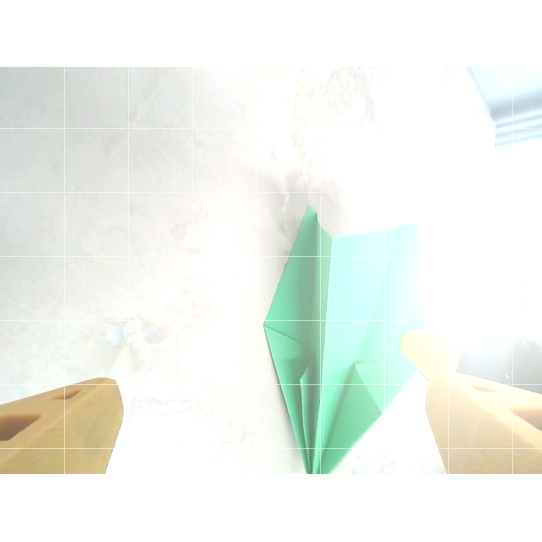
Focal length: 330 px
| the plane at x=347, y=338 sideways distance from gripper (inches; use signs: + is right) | 2.1 |
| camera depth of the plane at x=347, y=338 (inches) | 9.0 |
